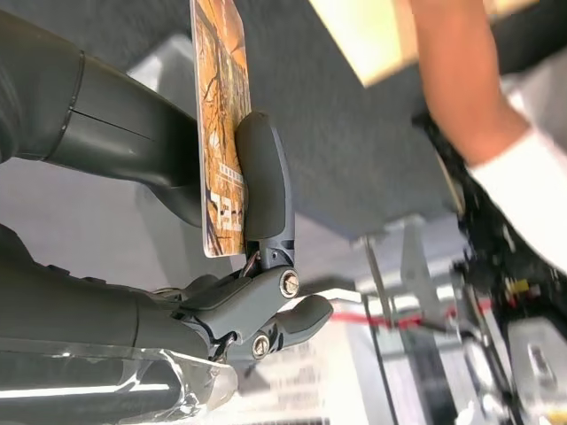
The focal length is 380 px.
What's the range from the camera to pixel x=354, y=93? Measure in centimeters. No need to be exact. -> 167 cm
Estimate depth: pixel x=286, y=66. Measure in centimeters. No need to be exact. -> 147 cm
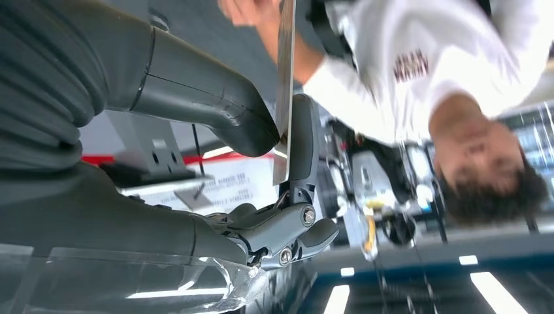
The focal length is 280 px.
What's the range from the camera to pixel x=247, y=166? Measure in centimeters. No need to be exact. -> 494 cm
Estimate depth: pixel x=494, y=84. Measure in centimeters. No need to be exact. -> 67 cm
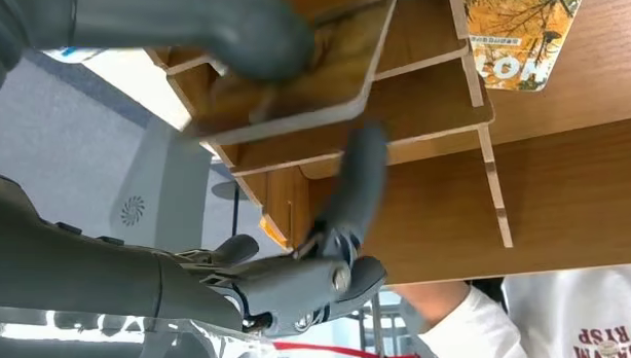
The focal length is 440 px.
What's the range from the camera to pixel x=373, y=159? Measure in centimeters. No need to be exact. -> 15 cm
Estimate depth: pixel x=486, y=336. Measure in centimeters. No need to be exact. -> 69 cm
